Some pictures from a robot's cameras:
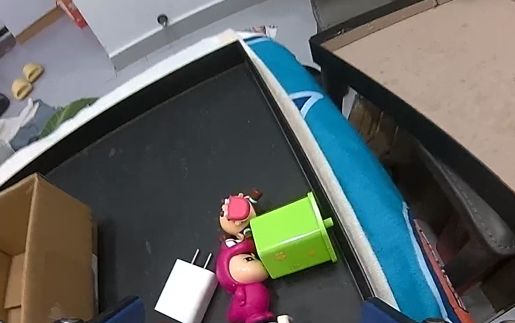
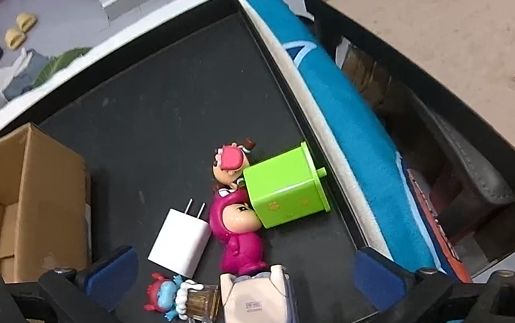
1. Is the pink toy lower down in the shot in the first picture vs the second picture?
yes
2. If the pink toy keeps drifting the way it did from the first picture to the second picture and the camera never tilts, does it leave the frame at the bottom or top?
top
